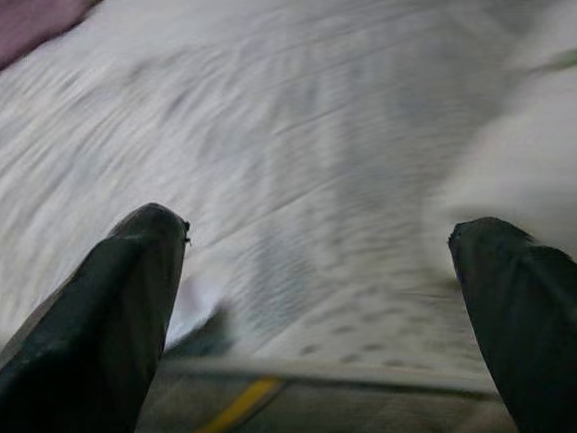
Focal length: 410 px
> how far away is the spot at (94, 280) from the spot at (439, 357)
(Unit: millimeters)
259 mm
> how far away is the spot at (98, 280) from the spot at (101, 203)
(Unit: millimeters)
373 mm
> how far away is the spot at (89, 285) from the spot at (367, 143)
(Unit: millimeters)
422 mm
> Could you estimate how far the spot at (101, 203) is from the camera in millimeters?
402 mm
